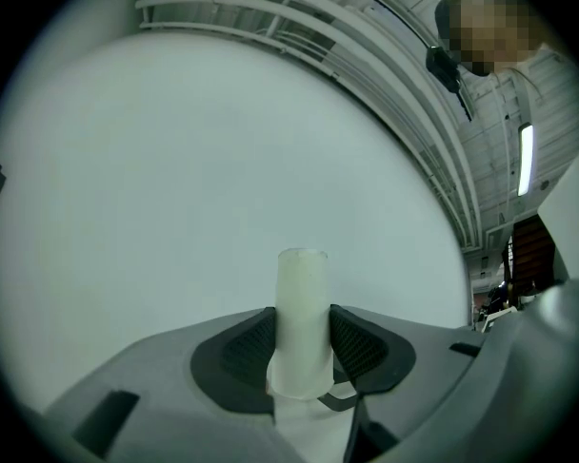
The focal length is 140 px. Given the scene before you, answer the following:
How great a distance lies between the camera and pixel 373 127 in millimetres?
817

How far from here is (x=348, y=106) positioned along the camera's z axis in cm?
73.8

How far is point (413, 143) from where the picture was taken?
0.979m

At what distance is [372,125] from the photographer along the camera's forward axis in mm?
832

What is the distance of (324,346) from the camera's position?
0.093 metres

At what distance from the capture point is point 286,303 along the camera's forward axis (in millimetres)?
103

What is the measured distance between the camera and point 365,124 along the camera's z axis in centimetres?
75.6

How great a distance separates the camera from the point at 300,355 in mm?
91

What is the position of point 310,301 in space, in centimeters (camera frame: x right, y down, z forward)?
(1.6, 5.3, 10.0)

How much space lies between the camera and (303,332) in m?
0.095

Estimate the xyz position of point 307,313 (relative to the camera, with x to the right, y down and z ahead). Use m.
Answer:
(0.013, 0.062, 0.098)
